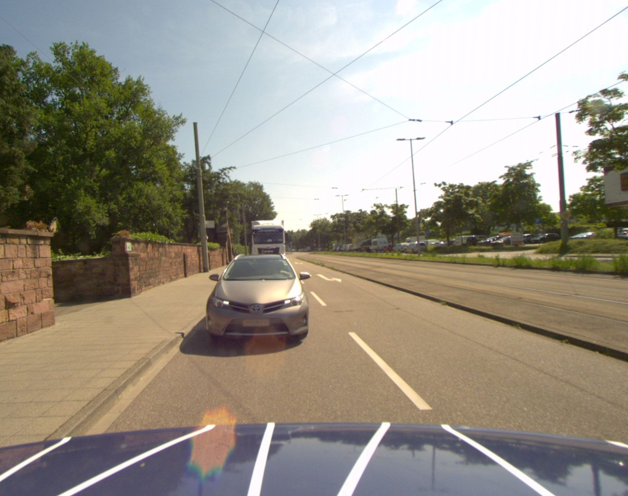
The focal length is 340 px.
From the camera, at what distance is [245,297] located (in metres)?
5.59

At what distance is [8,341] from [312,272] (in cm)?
1823

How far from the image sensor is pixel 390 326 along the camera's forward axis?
7.33m

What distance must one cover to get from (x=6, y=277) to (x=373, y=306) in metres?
8.37

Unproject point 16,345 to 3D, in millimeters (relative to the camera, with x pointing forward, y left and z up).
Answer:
(5455, 5377, -1756)

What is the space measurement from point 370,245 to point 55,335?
214 ft

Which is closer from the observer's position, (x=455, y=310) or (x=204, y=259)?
(x=455, y=310)

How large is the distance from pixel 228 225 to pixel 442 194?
28737 mm

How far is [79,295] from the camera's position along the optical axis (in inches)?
431

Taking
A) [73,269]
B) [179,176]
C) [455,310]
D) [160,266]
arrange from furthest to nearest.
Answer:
[179,176]
[160,266]
[73,269]
[455,310]

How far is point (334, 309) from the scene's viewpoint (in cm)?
935

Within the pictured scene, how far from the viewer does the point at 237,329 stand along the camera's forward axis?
5.11 m

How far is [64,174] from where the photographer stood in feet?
74.4

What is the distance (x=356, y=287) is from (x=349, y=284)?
1314 millimetres

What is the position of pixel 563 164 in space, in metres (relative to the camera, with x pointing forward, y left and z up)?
(28.01, -18.18, 6.18)

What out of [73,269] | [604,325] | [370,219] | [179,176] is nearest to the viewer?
[604,325]

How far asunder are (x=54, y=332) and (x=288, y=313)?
17.1ft

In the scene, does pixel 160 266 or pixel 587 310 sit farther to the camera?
pixel 160 266

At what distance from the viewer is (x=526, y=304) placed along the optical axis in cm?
900

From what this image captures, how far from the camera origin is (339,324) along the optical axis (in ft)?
24.7

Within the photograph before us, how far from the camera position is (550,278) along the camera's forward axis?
13.7 meters

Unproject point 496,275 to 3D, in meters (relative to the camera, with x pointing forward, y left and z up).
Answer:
(15.51, -7.52, -1.18)
